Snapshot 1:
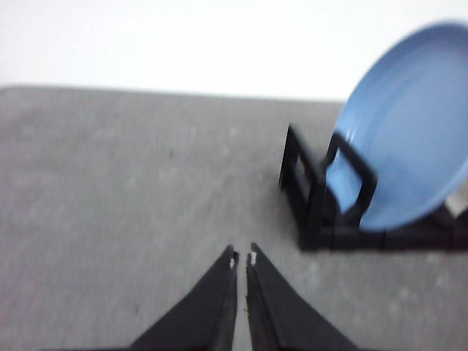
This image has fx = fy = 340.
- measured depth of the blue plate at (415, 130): 32.6 cm.
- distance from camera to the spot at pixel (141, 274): 28.0 cm.
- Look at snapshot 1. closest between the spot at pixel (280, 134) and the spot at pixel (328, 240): The spot at pixel (328, 240).
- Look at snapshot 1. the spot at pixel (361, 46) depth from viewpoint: 68.7 cm.
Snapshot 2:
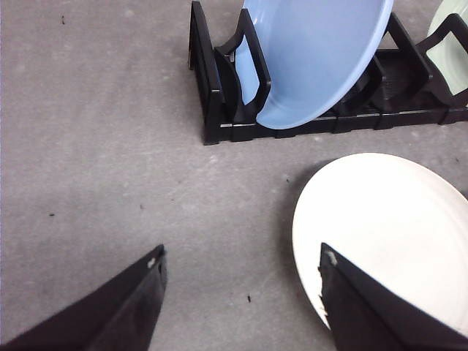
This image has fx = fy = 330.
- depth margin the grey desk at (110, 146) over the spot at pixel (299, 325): 4.9 cm.
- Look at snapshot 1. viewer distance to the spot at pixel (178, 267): 28.9 cm.
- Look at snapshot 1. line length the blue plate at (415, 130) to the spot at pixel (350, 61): 42.9 cm.
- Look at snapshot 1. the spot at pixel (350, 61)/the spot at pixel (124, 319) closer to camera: The spot at pixel (124, 319).
